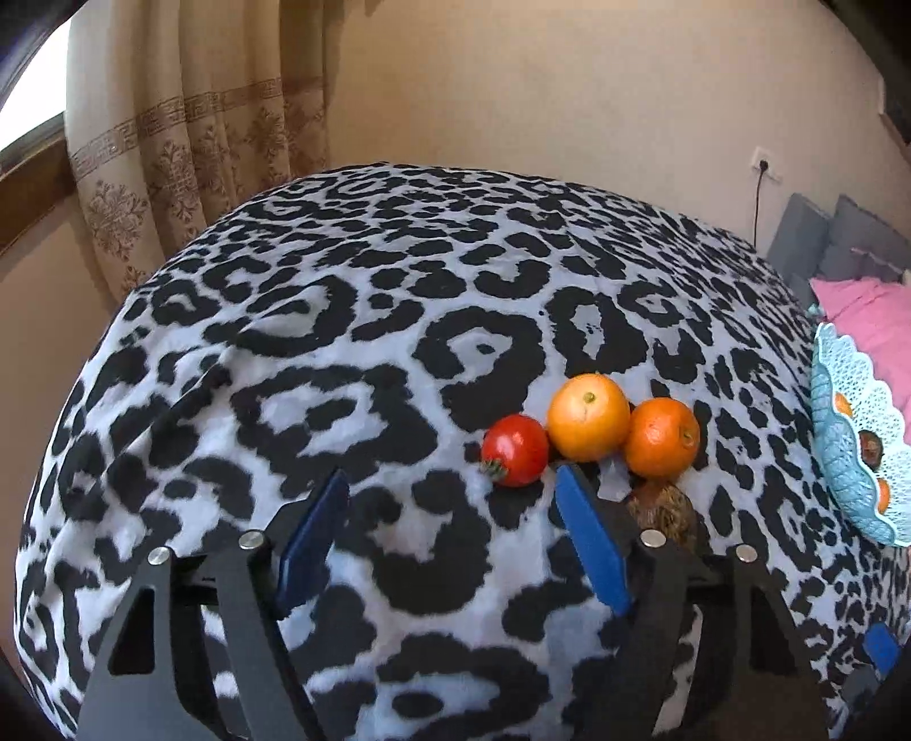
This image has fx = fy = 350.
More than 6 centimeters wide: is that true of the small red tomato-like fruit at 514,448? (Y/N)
N
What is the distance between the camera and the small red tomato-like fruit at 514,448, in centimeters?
The small red tomato-like fruit at 514,448 lies at roughly 13.0 centimeters from the camera.
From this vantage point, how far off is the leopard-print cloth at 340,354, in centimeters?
The leopard-print cloth at 340,354 sits 17.9 centimeters from the camera.
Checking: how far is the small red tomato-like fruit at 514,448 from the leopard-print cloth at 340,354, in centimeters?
The real-world distance between the small red tomato-like fruit at 514,448 and the leopard-print cloth at 340,354 is approximately 10.3 centimeters.
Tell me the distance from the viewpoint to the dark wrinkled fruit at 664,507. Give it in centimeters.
The z-distance from the camera to the dark wrinkled fruit at 664,507 is 11.4 centimeters.
